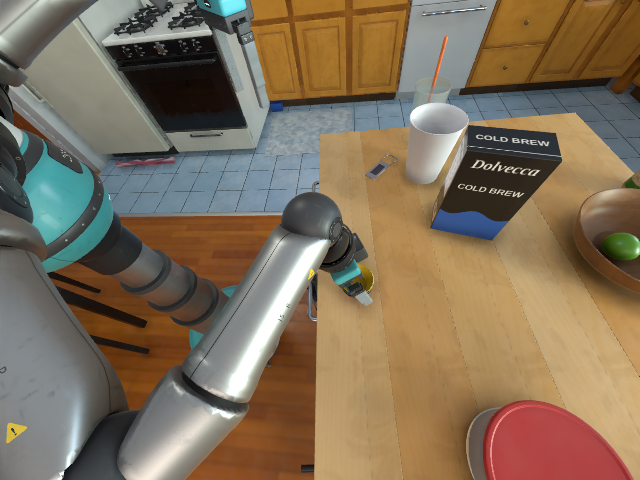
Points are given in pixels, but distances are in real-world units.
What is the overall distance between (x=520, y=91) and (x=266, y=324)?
3.24 metres

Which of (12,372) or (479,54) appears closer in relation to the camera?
(12,372)

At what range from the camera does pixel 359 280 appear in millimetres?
506

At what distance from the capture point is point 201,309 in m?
0.76

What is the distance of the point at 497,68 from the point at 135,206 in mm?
3267

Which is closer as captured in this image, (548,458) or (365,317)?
(548,458)

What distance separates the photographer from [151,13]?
1779 mm

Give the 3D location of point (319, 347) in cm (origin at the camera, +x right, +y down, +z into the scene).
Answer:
(-0.1, 20.3, 46.6)

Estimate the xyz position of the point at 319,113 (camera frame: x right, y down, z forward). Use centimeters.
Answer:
(-0.5, -126.6, 247.4)

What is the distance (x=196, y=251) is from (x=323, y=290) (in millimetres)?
1482

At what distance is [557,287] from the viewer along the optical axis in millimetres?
481

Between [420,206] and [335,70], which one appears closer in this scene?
[420,206]

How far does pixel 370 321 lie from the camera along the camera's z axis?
18.99 inches

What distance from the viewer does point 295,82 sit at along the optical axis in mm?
2327

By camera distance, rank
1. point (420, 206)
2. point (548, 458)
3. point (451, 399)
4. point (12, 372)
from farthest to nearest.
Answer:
1. point (420, 206)
2. point (451, 399)
3. point (548, 458)
4. point (12, 372)

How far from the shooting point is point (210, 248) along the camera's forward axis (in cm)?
172.8

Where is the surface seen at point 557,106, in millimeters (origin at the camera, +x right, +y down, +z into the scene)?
(2083, -1171, 2168)

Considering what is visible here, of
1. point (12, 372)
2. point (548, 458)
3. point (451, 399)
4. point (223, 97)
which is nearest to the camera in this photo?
point (12, 372)

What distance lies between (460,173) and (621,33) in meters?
2.89

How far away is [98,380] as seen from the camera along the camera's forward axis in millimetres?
198

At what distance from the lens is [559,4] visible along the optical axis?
1766 millimetres

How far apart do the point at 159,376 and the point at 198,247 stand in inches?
31.42

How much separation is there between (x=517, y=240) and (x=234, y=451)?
137.3 cm
